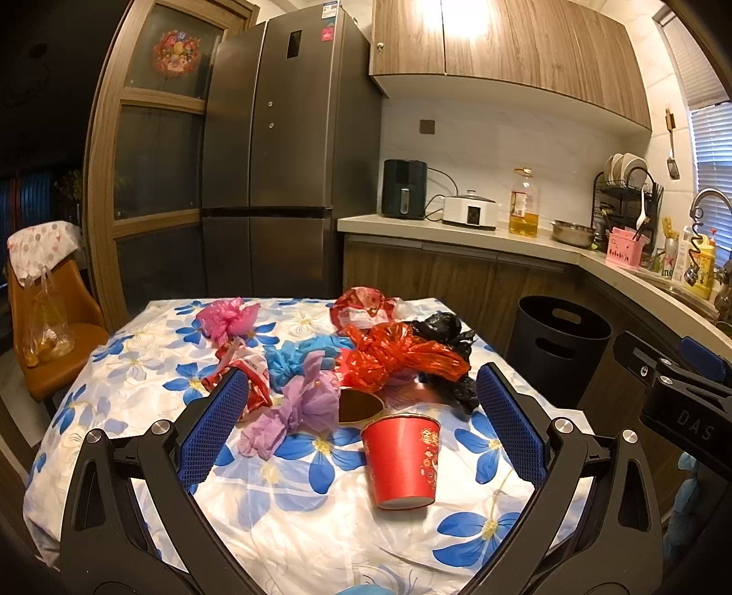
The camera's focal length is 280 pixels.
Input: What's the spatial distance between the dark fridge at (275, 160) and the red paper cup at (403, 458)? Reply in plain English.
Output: The dark fridge at (275, 160) and the red paper cup at (403, 458) are 42.7 in apart.
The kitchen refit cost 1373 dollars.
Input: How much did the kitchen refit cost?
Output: 1373 dollars
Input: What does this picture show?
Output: A kitchen seen from behind a gripper's jaws, with crumpled plastic bags and a paper cup on a table covered by a floral cloth.
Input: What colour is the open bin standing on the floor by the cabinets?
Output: Black
